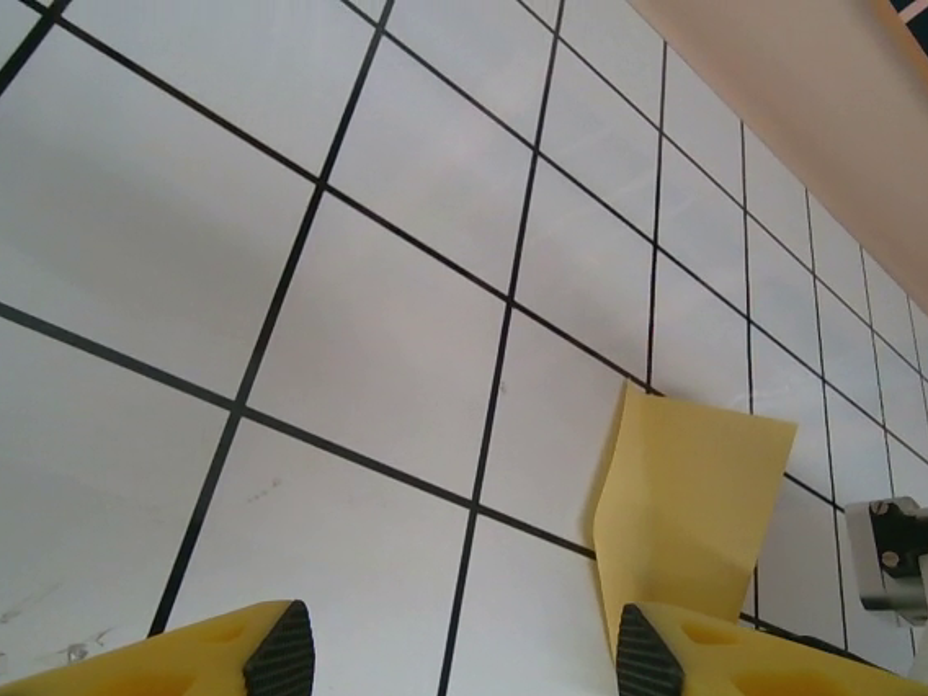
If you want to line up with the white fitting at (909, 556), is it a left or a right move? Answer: Relative to the end effector, the white fitting at (909, 556) falls on the right.
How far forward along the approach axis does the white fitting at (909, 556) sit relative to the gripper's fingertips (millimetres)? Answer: The fingertips would draw level with the white fitting at (909, 556) after a forward move of 112 mm.
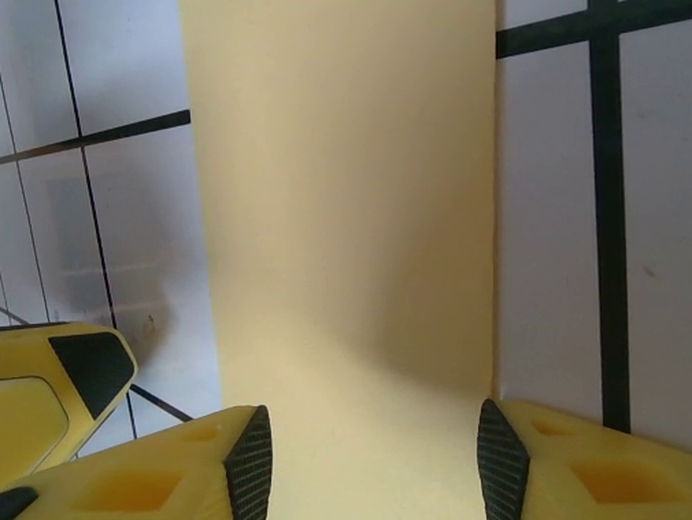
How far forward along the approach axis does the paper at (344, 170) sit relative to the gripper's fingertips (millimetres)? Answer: The fingertips would draw level with the paper at (344, 170) after a forward move of 36 mm.
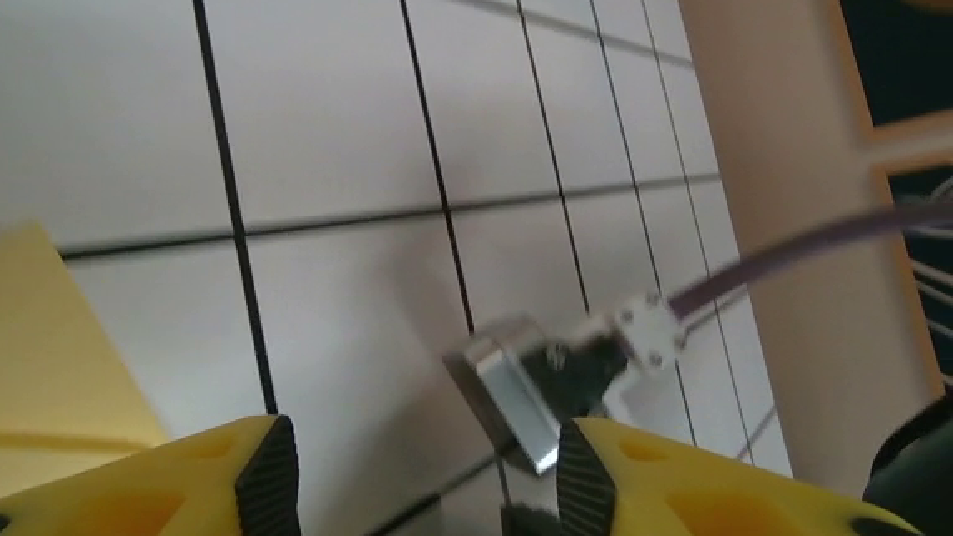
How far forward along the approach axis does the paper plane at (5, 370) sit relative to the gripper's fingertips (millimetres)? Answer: The fingertips would draw level with the paper plane at (5, 370) after a forward move of 41 mm.
